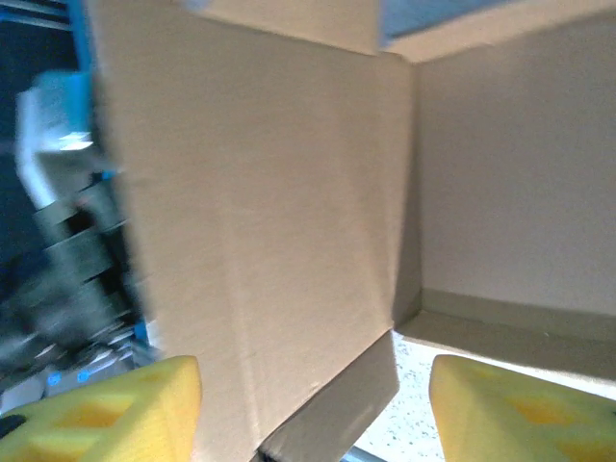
[INFO] the cardboard panel located at (260, 212) camera depth (cm): 16.2
[INFO] the spot at (277, 424) depth (cm): 18.5
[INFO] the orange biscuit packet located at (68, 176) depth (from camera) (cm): Not in the image
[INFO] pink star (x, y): Not in this picture
